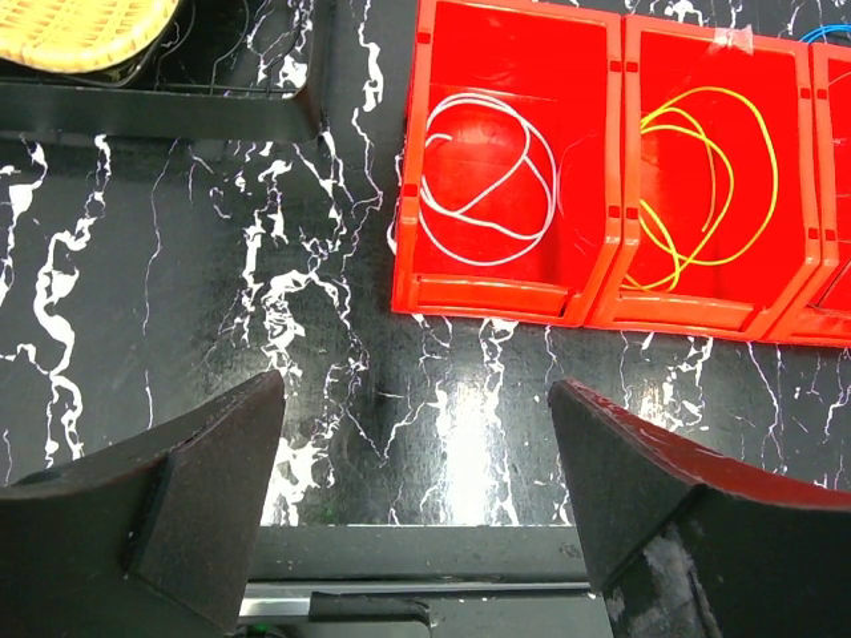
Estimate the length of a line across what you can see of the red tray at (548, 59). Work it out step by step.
Physical span ≈ 11.8 cm
Edges: (405, 151), (619, 169)
Span in the image = √((619 − 405)² + (169 − 151)²) = 215 px
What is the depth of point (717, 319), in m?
0.32
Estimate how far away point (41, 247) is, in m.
0.32
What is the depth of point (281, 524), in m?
0.31
